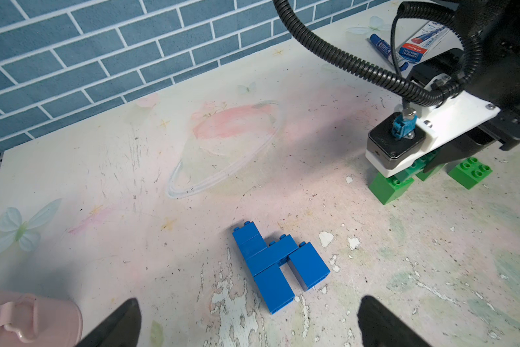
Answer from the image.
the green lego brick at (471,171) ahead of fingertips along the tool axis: 213 millimetres
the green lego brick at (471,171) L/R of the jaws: right
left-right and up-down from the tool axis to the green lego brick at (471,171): 307 millimetres right, then 48 millimetres down
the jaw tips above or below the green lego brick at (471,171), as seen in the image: below
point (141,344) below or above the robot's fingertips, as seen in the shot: below
